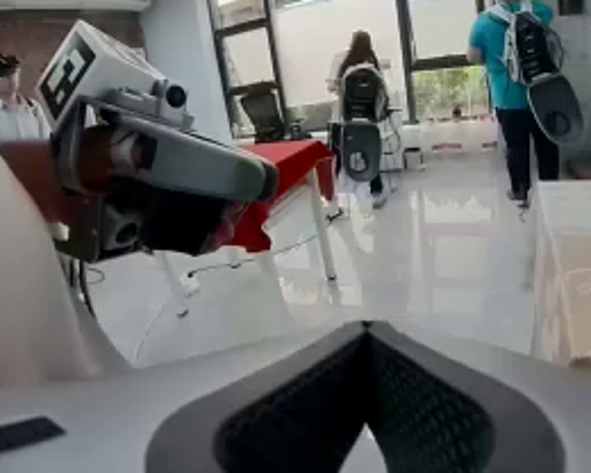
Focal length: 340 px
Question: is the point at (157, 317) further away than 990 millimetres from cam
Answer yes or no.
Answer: yes

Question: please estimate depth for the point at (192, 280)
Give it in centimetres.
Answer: I'd estimate 228.1 centimetres.

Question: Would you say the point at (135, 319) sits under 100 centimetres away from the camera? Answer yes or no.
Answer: no

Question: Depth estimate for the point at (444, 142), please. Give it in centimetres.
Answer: 324.7 centimetres or so.

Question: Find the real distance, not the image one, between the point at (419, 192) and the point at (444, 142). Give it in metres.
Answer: Around 0.837 metres, point to point.

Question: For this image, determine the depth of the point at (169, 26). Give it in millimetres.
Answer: Its depth is about 4226 millimetres.

